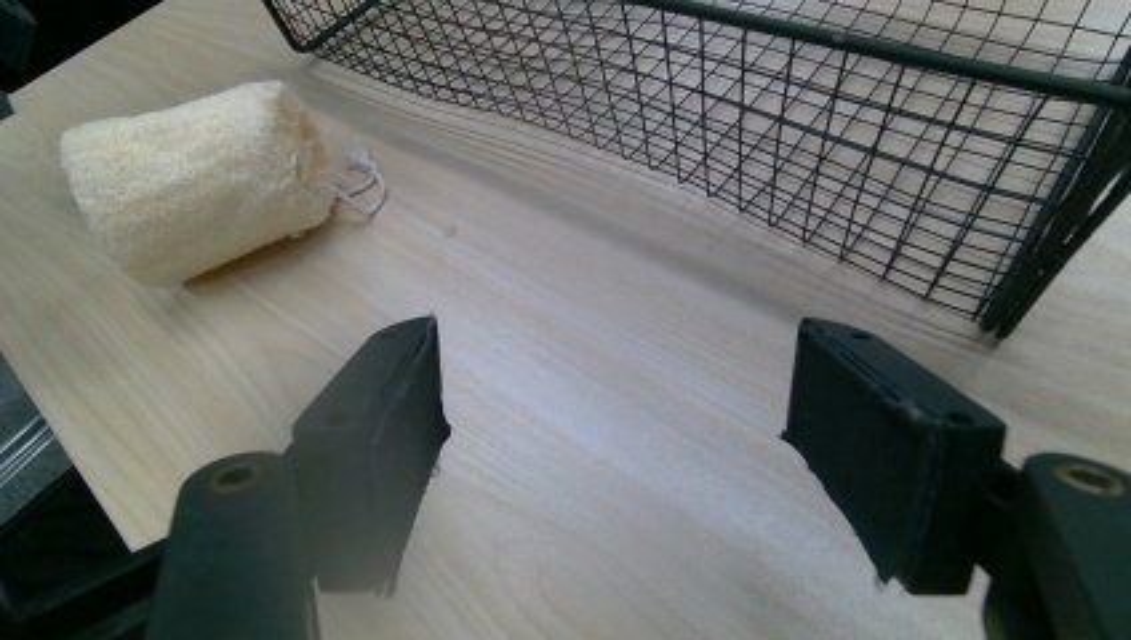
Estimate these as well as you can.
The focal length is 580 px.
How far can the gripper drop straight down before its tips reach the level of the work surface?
6.3cm

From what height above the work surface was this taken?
15.9cm

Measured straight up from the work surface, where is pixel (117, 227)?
4.5cm

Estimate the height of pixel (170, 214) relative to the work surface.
4.2cm

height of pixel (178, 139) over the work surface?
5.8cm

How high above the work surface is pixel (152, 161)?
5.7cm

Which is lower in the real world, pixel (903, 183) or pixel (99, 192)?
Pixel (903, 183)

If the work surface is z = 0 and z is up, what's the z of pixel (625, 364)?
0.0cm

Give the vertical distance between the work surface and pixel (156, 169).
5.5cm

